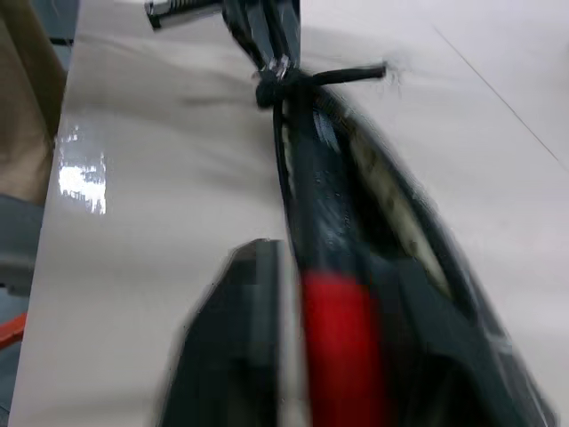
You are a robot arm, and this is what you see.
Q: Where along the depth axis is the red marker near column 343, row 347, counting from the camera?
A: around 68 mm
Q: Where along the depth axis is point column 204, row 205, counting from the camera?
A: around 212 mm
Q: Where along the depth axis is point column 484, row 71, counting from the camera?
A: around 382 mm
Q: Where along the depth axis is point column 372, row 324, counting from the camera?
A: around 71 mm
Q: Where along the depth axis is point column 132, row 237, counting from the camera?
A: around 193 mm
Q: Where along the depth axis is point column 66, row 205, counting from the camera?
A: around 199 mm
